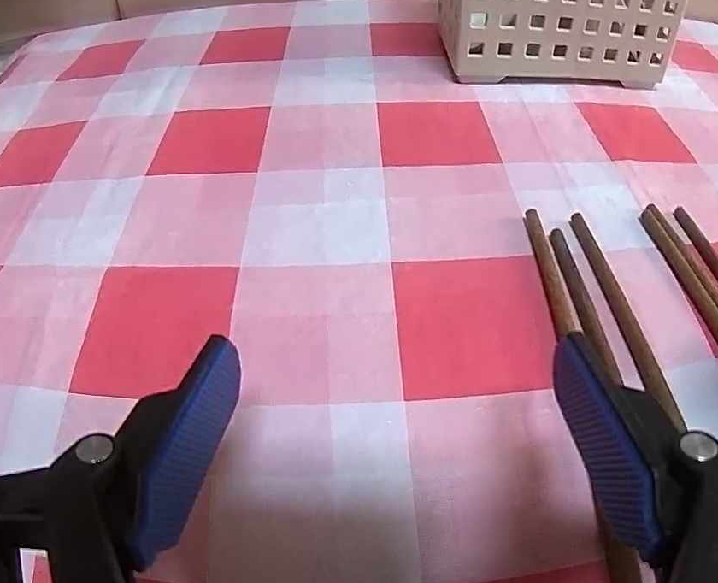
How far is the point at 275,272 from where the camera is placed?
193 millimetres

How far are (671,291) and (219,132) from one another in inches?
8.76

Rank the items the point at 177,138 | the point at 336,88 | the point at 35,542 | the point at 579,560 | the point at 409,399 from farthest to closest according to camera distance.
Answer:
the point at 336,88 → the point at 177,138 → the point at 409,399 → the point at 579,560 → the point at 35,542

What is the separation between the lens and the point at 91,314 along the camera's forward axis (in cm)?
18.1

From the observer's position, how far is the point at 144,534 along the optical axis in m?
0.071

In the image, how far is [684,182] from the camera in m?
0.221

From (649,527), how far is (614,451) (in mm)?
20

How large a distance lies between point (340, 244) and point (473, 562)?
124mm

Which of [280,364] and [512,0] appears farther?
[512,0]

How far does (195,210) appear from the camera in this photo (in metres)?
0.216

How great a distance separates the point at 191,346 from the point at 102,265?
6.0 cm

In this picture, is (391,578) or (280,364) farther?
(280,364)

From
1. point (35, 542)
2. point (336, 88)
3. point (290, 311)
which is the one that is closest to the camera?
point (35, 542)

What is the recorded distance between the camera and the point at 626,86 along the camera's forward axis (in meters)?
0.281

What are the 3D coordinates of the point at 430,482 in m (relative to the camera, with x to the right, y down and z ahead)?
(0.019, 0.055, 0.142)

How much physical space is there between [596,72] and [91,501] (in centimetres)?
31.6

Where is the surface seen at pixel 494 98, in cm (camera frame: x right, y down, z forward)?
(7.4, -10.5, 26.9)

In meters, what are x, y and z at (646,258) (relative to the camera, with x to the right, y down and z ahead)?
(0.116, -0.010, 0.191)

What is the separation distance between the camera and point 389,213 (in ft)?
0.696

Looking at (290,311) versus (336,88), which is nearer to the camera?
(290,311)

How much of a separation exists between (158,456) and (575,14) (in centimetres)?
28.5

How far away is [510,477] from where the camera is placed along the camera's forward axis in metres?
0.141

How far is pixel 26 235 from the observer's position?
0.209 meters
